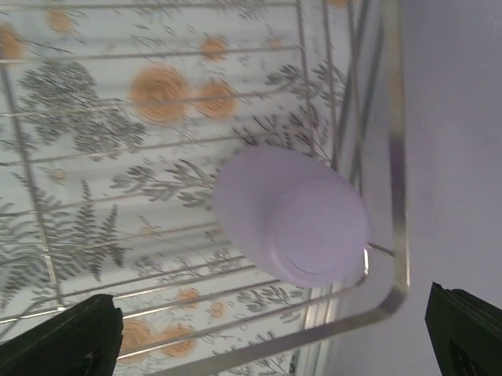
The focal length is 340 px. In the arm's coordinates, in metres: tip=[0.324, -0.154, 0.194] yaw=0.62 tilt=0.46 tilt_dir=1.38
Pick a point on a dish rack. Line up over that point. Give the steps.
Dish rack: at (1, 325)
Where the gripper would land: (206, 205)
Error right in the picture ≈ -0.150 m
Error up in the picture ≈ -0.080 m
Picture right, in the arm's axes = (cos(yaw), sin(yaw)) = (cos(0.62), sin(0.62)) = (0.814, 0.581)
Picture up, in the arm's axes = (-sin(yaw), cos(yaw)) = (-0.581, 0.814)
Move = error right × picture right + error up × picture up = -0.150 × (0.814, 0.581) + (-0.080) × (-0.581, 0.814) = (-0.076, -0.152) m
Target = tip + move = (0.324, -0.154) + (-0.076, -0.152) = (0.248, -0.306) m
Length of the move = √((-0.076)² + (-0.152)²) = 0.170 m
Lined up before the move (within 0.02 m)? 0.170 ≥ 0.02, so no
